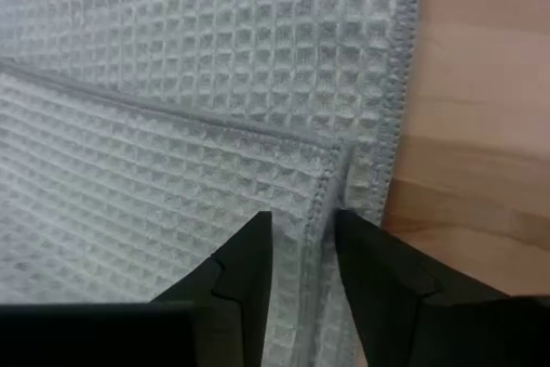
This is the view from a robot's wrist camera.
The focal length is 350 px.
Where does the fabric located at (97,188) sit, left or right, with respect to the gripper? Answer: Left
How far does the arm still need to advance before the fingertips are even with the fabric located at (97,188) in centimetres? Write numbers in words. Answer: Four centimetres
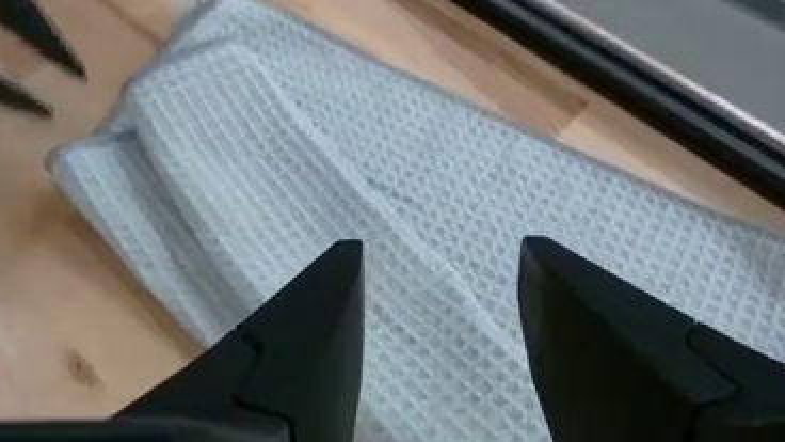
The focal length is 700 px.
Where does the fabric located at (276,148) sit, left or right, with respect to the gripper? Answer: Left
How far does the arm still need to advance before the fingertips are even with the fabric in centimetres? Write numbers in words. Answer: Twenty-three centimetres
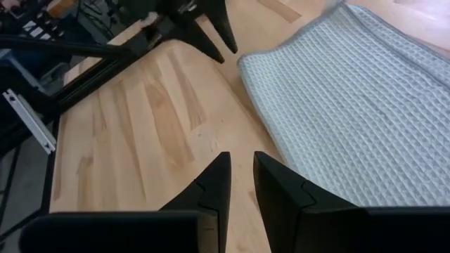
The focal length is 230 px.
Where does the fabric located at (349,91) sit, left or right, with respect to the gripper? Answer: Right
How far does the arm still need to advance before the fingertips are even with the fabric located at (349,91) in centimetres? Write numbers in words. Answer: Eighteen centimetres
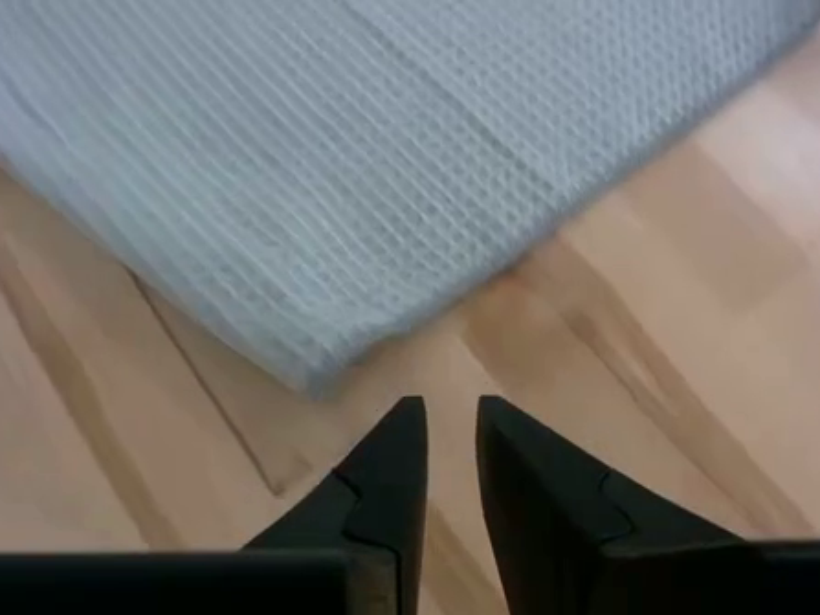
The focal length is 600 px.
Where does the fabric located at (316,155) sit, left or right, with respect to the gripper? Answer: Left
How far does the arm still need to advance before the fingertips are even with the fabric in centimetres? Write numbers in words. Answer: Sixteen centimetres
